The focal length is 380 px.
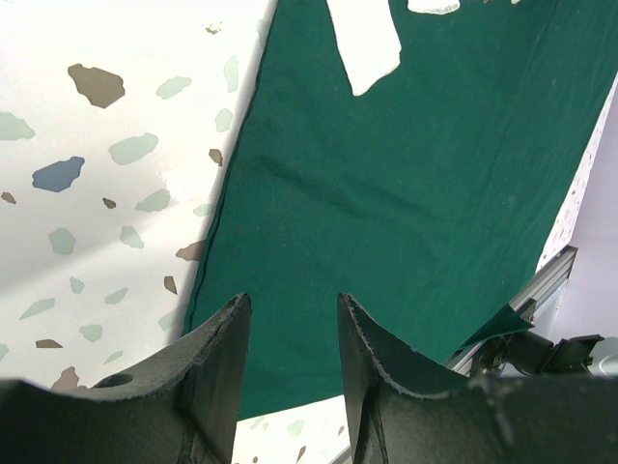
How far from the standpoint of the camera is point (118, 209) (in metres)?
0.165

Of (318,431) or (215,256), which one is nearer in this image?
(215,256)

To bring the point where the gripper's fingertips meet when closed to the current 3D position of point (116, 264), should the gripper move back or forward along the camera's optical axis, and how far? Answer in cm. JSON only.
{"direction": "forward", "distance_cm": 2.4}

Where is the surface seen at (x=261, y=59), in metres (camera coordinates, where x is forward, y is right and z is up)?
(0.183, -0.026, 0.086)

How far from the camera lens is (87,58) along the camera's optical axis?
0.140 metres

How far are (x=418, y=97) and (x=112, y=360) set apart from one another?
0.254 metres

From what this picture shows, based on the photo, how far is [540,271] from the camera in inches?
26.21

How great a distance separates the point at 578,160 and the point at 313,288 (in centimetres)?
55.3

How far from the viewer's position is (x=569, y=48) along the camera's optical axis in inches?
16.57

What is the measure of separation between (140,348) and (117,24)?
0.150 meters

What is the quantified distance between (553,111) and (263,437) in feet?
1.572

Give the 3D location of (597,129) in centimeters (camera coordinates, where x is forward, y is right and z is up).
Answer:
(61.0, 46.2, 17.3)

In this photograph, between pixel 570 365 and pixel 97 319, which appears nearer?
pixel 97 319

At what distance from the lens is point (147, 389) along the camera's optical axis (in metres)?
0.063

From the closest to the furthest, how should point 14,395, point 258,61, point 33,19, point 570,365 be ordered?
point 14,395 → point 33,19 → point 258,61 → point 570,365

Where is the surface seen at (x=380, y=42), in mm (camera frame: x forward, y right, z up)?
(228, 40, 118)

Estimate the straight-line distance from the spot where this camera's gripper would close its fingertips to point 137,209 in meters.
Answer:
0.084

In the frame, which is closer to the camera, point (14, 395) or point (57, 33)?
point (14, 395)

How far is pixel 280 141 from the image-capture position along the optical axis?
20.4cm

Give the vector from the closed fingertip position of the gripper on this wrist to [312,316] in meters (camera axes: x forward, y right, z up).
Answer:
(0.126, 0.006, -0.035)

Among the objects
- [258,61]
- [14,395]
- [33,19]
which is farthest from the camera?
[258,61]

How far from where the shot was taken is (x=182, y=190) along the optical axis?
0.182m

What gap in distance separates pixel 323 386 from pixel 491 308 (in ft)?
1.120

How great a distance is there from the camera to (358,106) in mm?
235

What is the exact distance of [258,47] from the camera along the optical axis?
18.2 cm

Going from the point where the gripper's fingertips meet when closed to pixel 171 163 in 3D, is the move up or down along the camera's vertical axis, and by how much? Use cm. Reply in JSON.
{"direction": "up", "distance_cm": 5.7}

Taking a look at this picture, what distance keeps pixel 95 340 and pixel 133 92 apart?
11.6 cm
